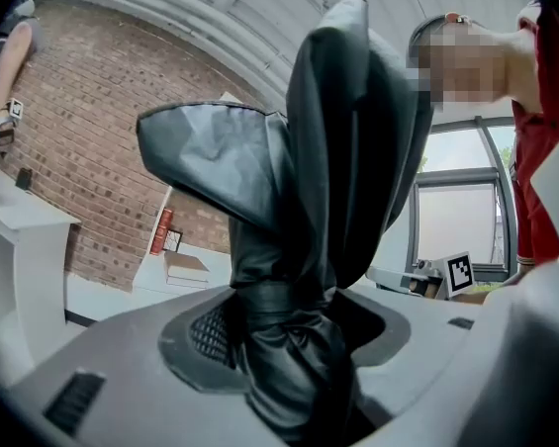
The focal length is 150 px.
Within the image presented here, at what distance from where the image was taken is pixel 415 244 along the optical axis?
0.999 metres

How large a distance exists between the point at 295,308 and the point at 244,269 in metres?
0.041

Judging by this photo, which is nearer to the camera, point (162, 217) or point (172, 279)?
point (172, 279)

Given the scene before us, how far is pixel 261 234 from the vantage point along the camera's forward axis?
0.092m

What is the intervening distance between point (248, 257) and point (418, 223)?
5.086 ft

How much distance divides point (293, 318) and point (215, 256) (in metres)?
1.164

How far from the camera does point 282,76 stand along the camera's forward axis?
1104 millimetres

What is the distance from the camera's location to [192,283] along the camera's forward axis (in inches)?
20.80

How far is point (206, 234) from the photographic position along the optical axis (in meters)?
1.135

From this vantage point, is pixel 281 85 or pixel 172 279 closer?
pixel 172 279

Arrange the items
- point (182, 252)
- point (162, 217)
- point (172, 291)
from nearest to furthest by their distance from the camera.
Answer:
point (172, 291)
point (162, 217)
point (182, 252)

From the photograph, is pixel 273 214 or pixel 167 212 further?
pixel 167 212

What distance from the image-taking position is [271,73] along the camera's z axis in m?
1.071

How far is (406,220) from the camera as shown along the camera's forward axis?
949 mm

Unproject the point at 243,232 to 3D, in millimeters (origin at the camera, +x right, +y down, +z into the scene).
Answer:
(-23, 6, 94)

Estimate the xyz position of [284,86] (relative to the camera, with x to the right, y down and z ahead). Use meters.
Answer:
(0.043, -1.406, 1.181)

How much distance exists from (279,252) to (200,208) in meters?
1.181

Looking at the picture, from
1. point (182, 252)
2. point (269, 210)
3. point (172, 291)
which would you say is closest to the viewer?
point (269, 210)

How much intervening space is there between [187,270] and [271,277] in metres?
0.562

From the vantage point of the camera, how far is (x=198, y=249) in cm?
103.1

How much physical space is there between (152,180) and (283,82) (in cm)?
149.8

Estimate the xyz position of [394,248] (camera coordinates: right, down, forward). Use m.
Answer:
(0.865, 0.205, 0.962)

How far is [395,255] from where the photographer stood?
3.098 feet
